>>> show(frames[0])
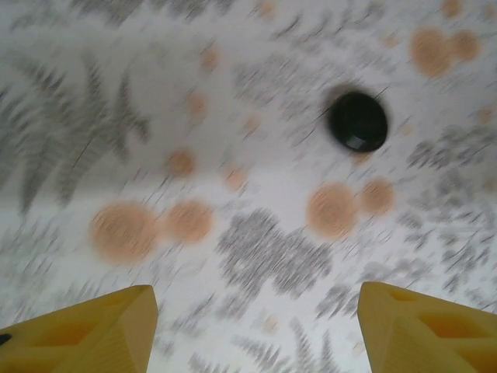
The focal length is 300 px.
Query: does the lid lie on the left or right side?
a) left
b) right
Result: b
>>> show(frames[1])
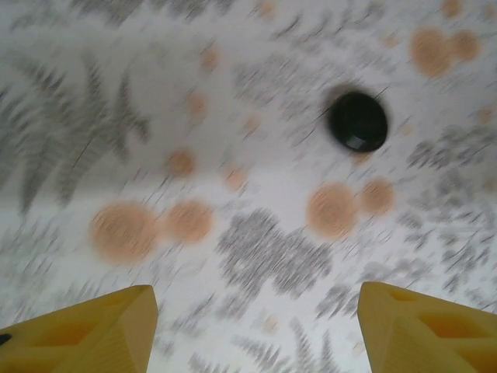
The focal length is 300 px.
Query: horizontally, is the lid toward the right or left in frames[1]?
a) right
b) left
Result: a
